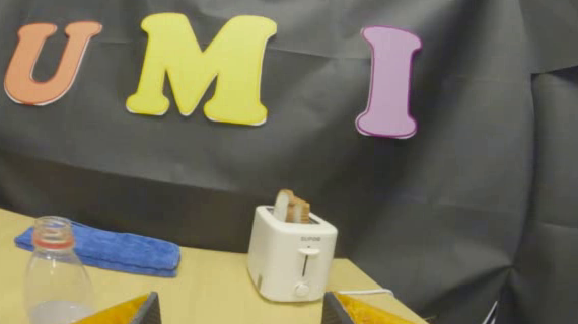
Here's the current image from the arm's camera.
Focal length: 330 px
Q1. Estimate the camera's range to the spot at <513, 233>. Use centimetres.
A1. 61.4 centimetres

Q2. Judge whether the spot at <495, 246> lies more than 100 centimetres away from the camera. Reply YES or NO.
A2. NO

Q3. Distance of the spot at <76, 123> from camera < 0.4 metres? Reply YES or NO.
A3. NO

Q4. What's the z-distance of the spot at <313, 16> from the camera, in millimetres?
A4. 749 millimetres

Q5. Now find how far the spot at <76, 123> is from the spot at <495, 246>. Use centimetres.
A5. 111.4 centimetres

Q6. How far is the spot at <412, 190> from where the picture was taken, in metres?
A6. 0.725 metres

